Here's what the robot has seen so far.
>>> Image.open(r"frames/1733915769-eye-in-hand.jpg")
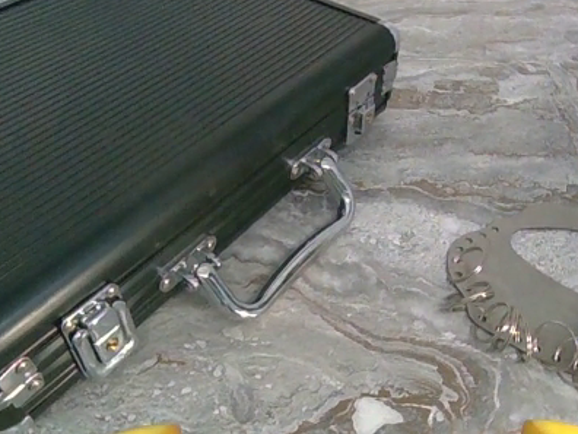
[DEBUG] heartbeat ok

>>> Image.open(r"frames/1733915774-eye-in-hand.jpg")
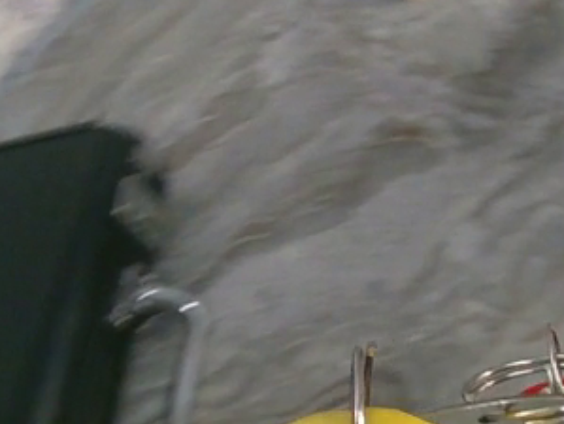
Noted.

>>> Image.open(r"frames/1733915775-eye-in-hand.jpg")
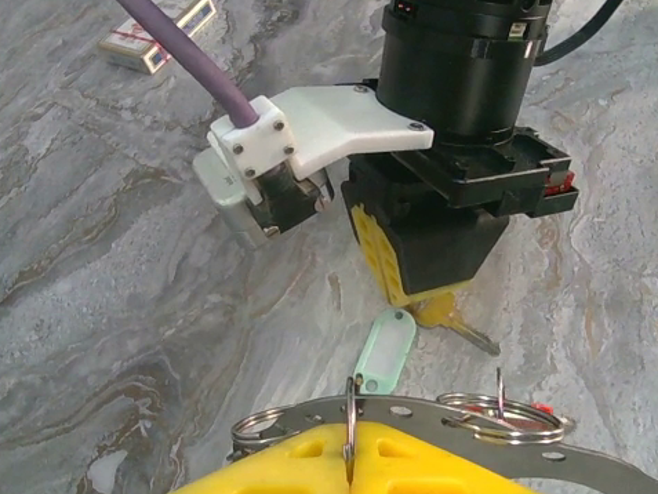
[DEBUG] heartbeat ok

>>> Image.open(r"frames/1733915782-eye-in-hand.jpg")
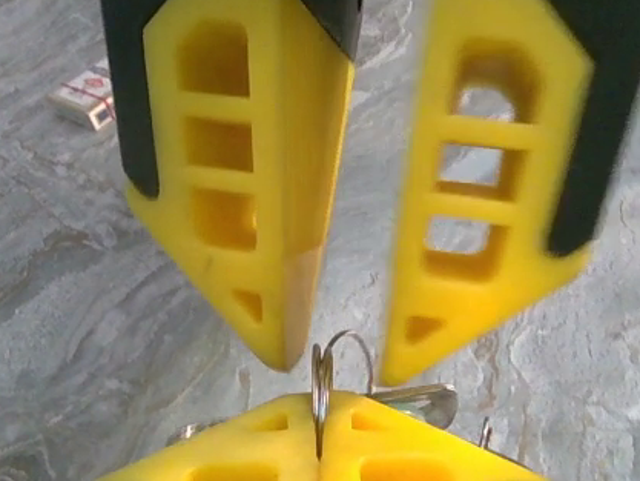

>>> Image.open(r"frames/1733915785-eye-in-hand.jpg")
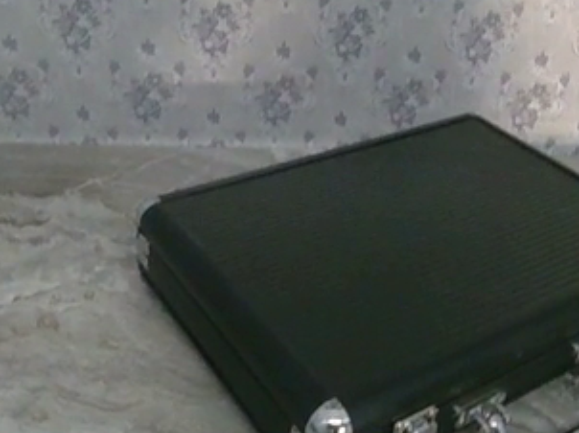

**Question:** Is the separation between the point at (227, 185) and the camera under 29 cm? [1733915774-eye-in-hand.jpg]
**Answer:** No.

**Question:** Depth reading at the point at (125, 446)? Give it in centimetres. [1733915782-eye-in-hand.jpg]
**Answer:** 29.0 cm, roughly.

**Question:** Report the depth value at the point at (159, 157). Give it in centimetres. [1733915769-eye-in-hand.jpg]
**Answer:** It's about 26.3 cm away.

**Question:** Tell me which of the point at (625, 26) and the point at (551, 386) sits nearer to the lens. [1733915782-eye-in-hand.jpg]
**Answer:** The point at (625, 26) sits closer.

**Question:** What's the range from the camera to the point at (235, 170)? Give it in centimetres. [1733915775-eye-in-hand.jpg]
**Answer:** It's about 17.1 cm away.

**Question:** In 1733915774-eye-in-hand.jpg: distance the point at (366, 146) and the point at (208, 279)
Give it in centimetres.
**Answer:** It's about 11.8 cm.

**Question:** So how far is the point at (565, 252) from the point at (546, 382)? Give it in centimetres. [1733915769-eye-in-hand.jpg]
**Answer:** It's about 8.7 cm.

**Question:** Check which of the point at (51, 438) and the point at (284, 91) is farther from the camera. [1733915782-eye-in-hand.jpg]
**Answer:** It's the point at (51, 438).

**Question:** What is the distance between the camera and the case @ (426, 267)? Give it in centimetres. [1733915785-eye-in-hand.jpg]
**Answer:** 43.7 cm or so.

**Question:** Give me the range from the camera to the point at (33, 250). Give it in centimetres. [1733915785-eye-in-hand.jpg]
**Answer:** Somewhere near 52.0 cm.

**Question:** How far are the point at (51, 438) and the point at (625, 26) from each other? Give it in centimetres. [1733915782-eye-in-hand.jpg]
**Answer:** Around 31.0 cm, point to point.

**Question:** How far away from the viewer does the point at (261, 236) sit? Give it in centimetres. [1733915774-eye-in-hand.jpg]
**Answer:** Depth: 42.0 cm.

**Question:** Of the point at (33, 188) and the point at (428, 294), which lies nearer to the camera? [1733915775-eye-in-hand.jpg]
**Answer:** I'd say the point at (428, 294).

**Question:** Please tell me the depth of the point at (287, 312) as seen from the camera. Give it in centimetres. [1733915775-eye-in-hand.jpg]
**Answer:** It's about 30.0 cm away.

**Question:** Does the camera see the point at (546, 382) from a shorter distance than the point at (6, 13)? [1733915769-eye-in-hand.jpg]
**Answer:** Yes.

